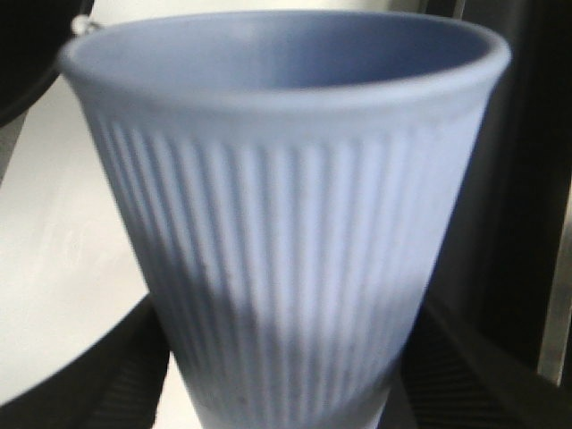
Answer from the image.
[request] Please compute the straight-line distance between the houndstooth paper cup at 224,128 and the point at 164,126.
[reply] I can't answer that: there isn't a houndstooth paper cup in the photo.
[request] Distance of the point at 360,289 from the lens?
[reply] I'd say 7.1 cm.
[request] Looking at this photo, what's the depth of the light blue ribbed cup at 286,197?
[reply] About 5.8 cm.
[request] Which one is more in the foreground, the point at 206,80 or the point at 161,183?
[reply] That's the point at 161,183.
